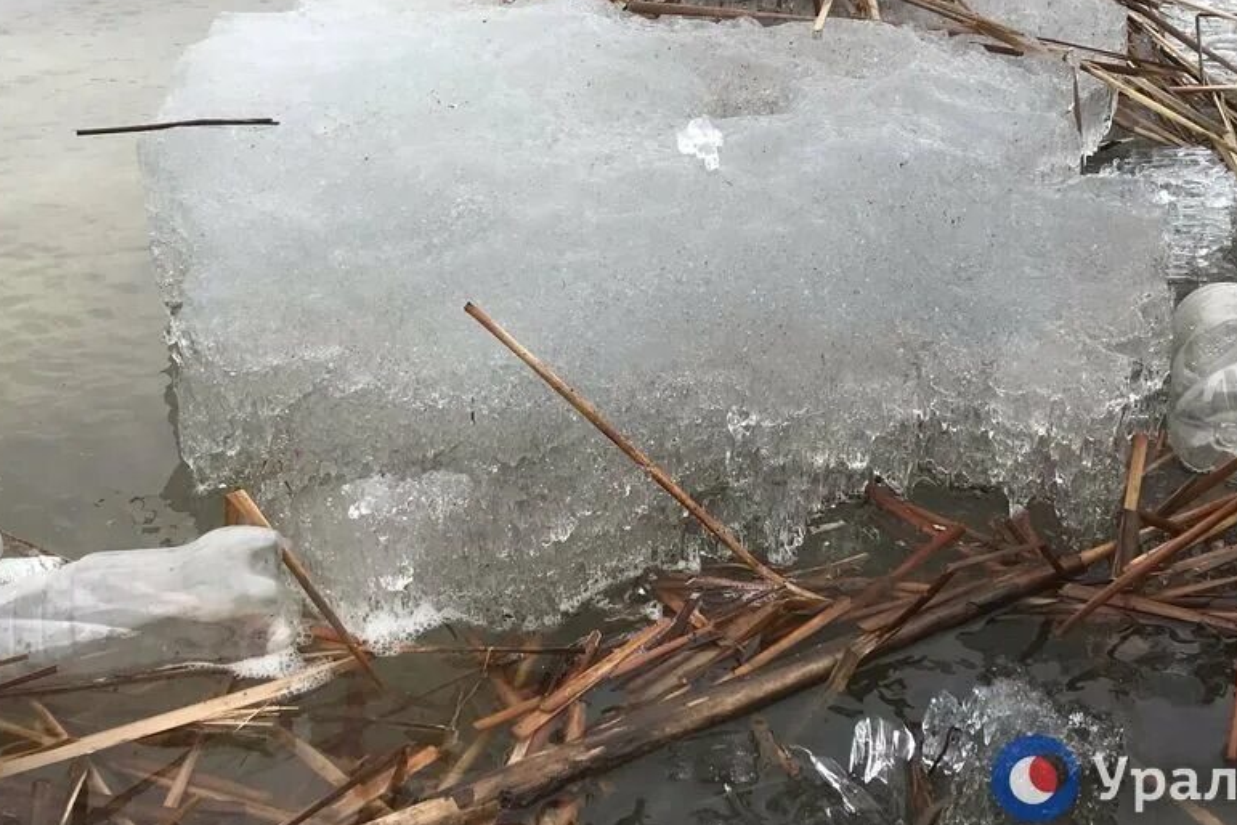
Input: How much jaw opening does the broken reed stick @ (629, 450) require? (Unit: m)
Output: Somewhere near 0.01m.
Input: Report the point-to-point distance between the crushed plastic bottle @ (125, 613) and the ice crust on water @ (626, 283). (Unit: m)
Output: They're about 0.48m apart.
